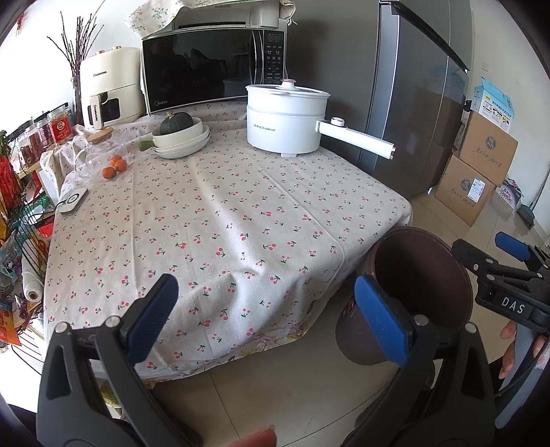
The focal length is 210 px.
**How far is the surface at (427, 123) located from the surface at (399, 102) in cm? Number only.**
27.4

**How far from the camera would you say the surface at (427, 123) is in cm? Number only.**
59.0

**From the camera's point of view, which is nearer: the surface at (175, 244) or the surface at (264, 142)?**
surface at (175, 244)

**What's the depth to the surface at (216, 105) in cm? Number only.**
62.0

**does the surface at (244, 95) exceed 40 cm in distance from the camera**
yes

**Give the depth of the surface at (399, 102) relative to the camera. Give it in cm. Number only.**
46.5

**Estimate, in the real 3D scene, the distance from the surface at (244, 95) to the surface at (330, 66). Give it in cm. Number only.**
33.4

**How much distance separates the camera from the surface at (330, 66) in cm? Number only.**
59.7

